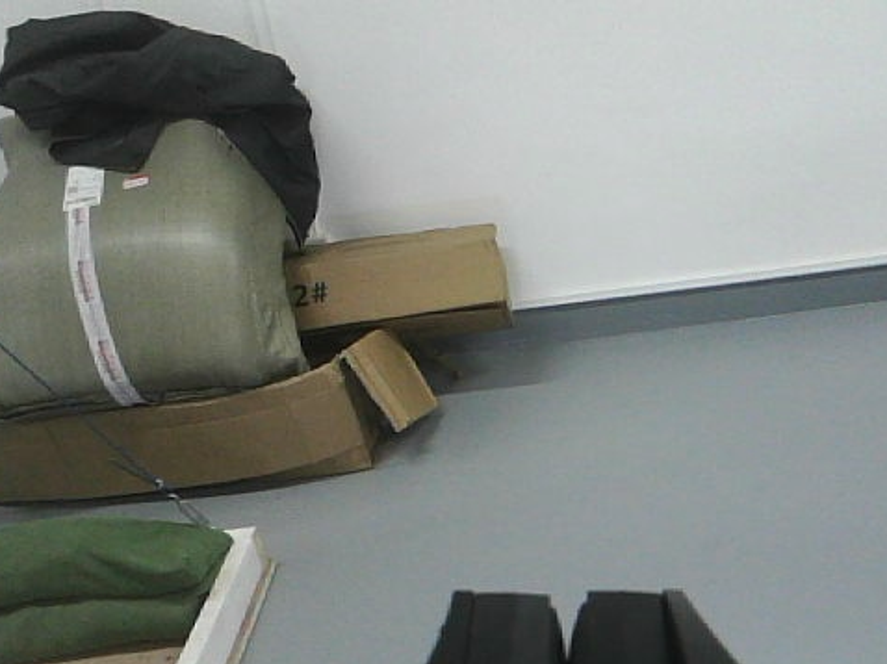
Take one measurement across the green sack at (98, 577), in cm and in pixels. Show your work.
Actual size ≈ 21.2 cm
Edges: (89, 520), (110, 650)
Size in the image = sqrt((110 - 89)^2 + (650 - 520)^2) = 132 px
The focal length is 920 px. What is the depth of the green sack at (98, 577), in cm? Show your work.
Depth = focal length * actual size / size in the image = 920 * 21.2 / 132 = 147.8 cm
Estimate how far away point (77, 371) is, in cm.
174.4
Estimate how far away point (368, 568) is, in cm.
165.3
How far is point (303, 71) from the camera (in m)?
2.101
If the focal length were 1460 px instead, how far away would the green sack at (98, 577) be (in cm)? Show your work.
Depth = focal length * actual size / size in the image = 1460 * 21.2 / 132 = 234.5 cm
